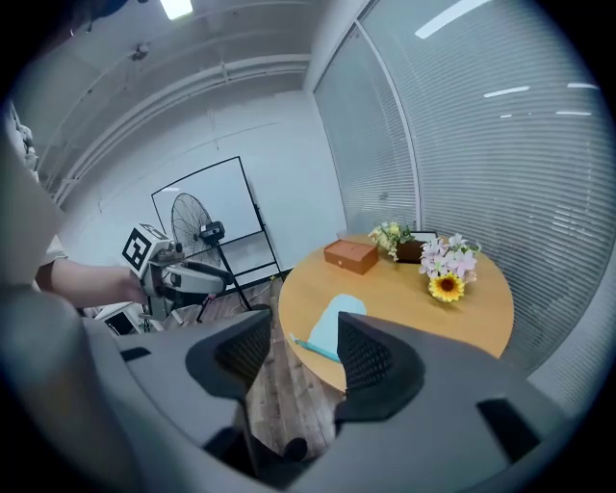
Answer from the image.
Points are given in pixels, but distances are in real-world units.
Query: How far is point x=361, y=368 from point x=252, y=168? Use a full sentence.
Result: In the real scene, point x=361, y=368 and point x=252, y=168 are separated by 2.18 m, point to point.
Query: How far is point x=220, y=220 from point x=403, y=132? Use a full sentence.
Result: In the real scene, point x=220, y=220 and point x=403, y=132 are separated by 1.98 m, point to point.
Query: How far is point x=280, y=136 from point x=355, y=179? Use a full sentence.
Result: In the real scene, point x=280, y=136 and point x=355, y=179 are separated by 1.21 m, point to point.
